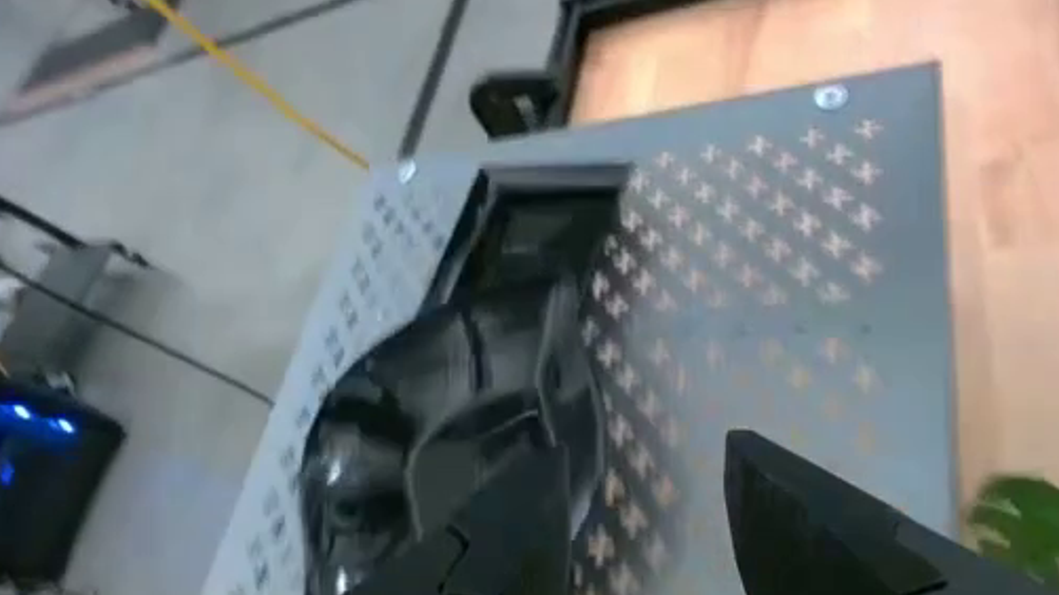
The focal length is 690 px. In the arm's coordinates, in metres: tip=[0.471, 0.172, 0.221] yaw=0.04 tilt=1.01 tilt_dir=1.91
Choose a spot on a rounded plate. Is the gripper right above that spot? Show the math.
Rounded plate: pixel (425, 425)
Spot straight below the gripper: (747, 565)
Error right in the picture ≈ -0.074 m
Error up in the picture ≈ 0.038 m
Picture right, in the arm's axes = (cos(yaw), sin(yaw)) = (cos(0.04), sin(0.04)) = (0.999, 0.040)
Picture up, in the arm's axes = (-sin(yaw), cos(yaw)) = (-0.040, 0.999)
Move = error right * picture right + error up * picture up = -0.074 * (0.999, 0.040) + 0.038 * (-0.040, 0.999) = (-0.075, 0.035) m
Target = tip + move = (0.471, 0.172) + (-0.075, 0.035) = (0.396, 0.207) m
Distance to move = sqrt((-0.075)^2 + 0.035^2) = 0.083 m
Lined up (within 0.02 m)? 0.083 >= 0.02, so no
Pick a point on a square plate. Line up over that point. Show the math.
Square plate: pixel (528, 224)
Spot straight below the gripper: (747, 565)
Error right in the picture ≈ -0.058 m
Error up in the picture ≈ 0.122 m
Picture right, in the arm's axes = (cos(yaw), sin(yaw)) = (cos(0.04), sin(0.04)) = (0.999, 0.040)
Picture up, in the arm's axes = (-sin(yaw), cos(yaw)) = (-0.040, 0.999)
Move = error right * picture right + error up * picture up = -0.058 * (0.999, 0.040) + 0.122 * (-0.040, 0.999) = (-0.063, 0.120) m
Target = tip + move = (0.471, 0.172) + (-0.063, 0.120) = (0.408, 0.292) m
Distance to move = sqrt((-0.063)^2 + 0.120^2) = 0.136 m
Lined up to begin with (within 0.02 m)? 0.136 >= 0.02, so no
